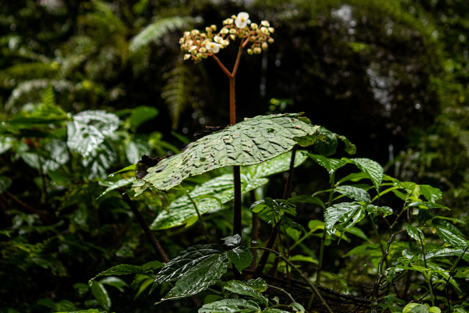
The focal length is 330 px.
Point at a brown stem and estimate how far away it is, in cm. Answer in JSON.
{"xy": [146, 229], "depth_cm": 39.7}
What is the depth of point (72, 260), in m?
0.58
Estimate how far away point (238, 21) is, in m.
0.39
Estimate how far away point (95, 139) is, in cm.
48.6
